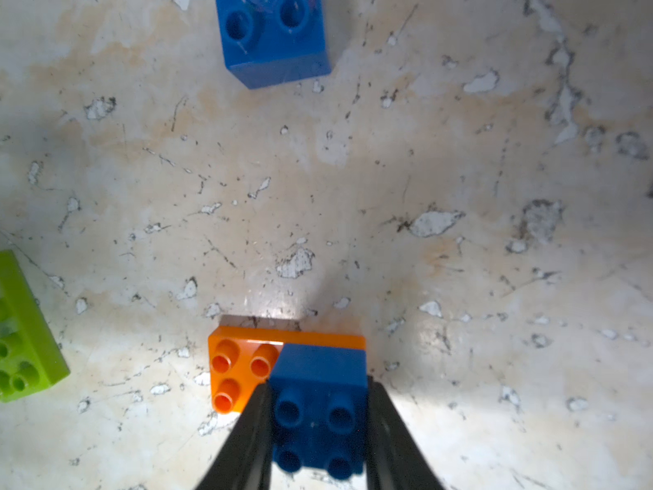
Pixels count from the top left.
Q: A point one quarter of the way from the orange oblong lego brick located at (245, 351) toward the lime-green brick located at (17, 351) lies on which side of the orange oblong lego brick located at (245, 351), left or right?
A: left
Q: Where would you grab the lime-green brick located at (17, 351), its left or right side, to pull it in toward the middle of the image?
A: right
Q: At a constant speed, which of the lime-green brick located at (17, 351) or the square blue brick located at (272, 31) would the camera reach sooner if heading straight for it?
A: the square blue brick
